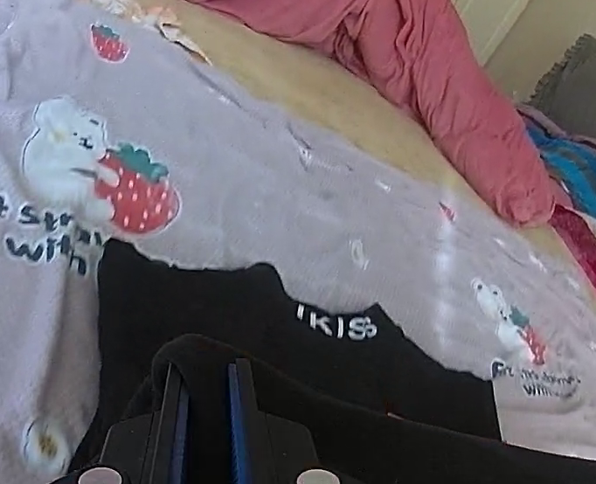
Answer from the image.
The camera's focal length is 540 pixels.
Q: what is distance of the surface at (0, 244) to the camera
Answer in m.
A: Roughly 0.314 m.
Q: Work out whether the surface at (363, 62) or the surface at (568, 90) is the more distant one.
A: The surface at (568, 90).
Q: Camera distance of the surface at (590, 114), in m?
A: Roughly 1.913 m.
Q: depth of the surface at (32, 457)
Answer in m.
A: Roughly 0.232 m.
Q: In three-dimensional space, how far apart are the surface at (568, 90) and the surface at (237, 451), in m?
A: Roughly 2.392 m.
